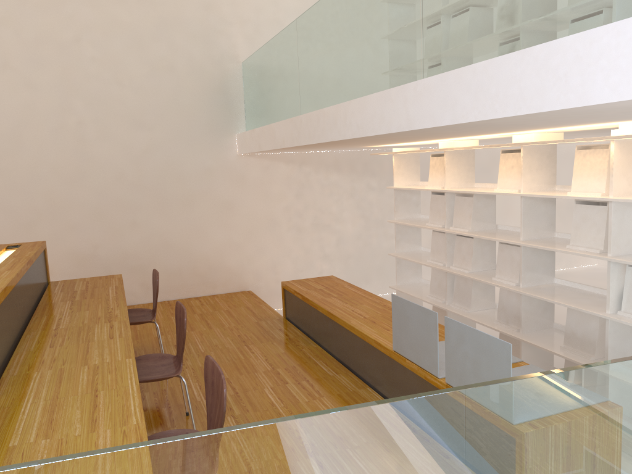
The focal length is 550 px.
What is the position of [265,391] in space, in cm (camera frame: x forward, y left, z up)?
(345, 32, -98)

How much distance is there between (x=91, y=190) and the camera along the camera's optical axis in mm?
5585

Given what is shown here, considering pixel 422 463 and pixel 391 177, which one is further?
pixel 391 177

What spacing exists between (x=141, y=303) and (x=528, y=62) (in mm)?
4957

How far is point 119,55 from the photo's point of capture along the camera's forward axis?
554 cm

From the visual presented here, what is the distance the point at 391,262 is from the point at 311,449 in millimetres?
5590

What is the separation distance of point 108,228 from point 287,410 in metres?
3.38

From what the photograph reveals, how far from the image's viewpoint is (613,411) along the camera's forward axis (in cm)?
170

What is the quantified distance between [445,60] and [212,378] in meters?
1.72

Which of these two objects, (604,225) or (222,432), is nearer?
(222,432)

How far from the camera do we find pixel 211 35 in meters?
5.84

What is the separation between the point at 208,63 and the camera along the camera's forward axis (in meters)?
5.86

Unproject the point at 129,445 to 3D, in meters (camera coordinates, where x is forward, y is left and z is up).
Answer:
(1.31, 0.44, -0.50)

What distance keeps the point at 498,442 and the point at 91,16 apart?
547cm

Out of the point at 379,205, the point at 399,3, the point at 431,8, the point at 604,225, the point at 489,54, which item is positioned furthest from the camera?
the point at 379,205

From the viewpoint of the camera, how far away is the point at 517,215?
755cm

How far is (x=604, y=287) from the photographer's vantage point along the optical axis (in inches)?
268

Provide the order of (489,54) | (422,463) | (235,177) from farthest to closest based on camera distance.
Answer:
1. (235,177)
2. (489,54)
3. (422,463)

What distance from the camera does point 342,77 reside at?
3570 mm

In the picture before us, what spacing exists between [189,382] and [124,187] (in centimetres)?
277

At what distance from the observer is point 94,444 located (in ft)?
5.41

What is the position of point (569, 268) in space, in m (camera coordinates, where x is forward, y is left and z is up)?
(7.98, -3.70, -0.46)

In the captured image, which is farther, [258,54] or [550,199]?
[258,54]
